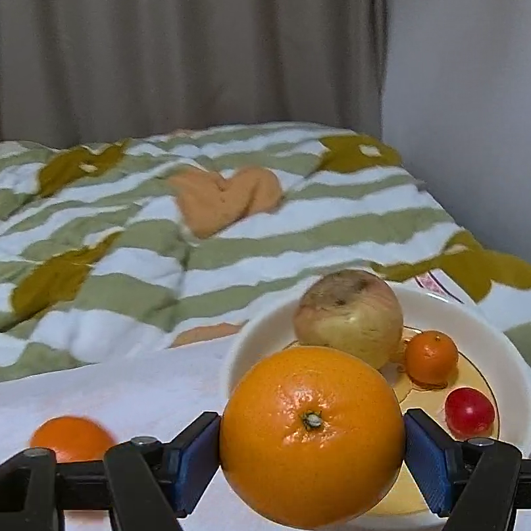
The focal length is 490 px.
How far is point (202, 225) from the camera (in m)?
0.819
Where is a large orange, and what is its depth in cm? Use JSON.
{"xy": [312, 434], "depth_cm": 12.5}
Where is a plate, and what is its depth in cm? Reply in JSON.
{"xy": [495, 360], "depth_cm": 32.9}
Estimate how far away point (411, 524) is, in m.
0.230
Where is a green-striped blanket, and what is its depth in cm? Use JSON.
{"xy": [41, 259], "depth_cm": 75.0}
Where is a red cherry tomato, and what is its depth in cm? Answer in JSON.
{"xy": [469, 410], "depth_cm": 28.8}
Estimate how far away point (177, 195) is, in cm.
82.2
